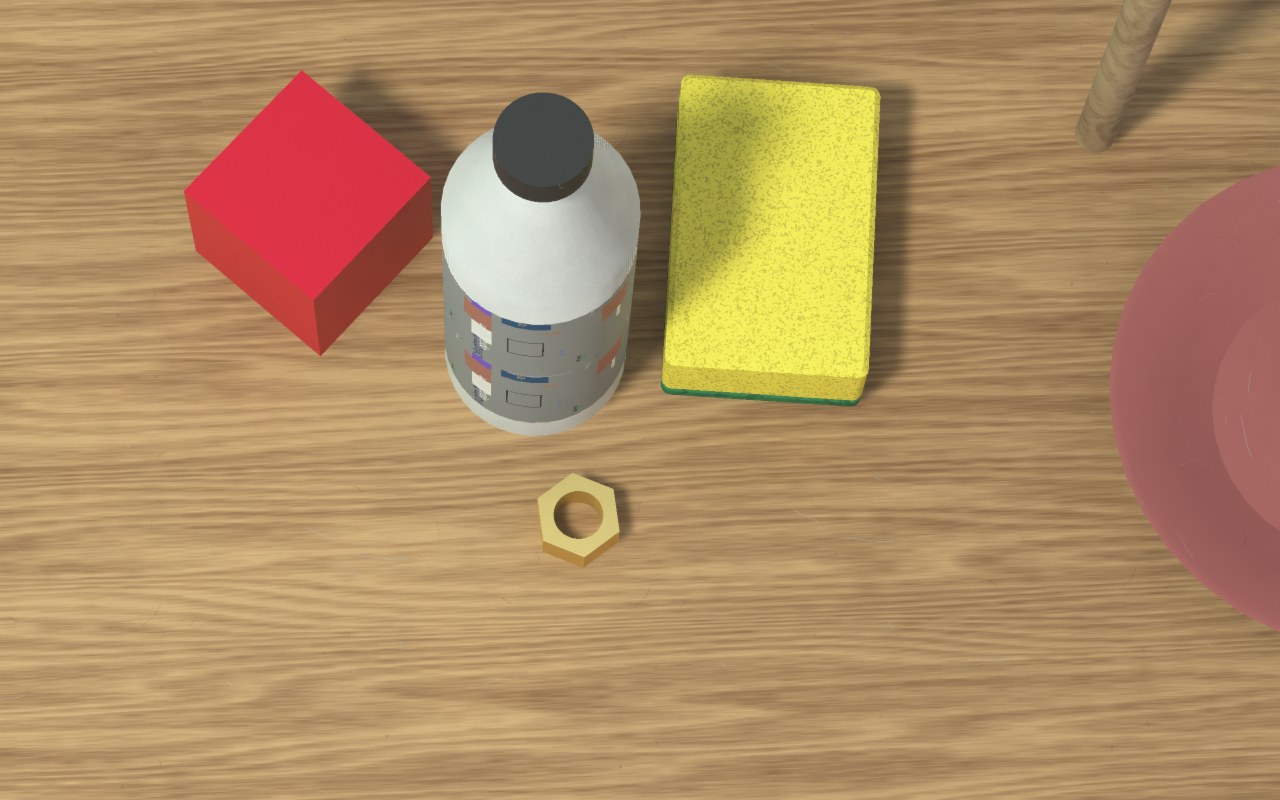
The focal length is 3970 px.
In this picture, how far from the camera is the sponge at (771,241)?
A) 1.33 m
B) 2.07 m
C) 0.86 m
D) 3.22 m

A

Estimate how far from the lens the block at (310,212) is.
A) 2.82 m
B) 0.61 m
C) 1.31 m
D) 0.28 m

C

How far is the nut at (576,494) from me, looking through this camera?
A) 0.66 m
B) 1.33 m
C) 2.67 m

B

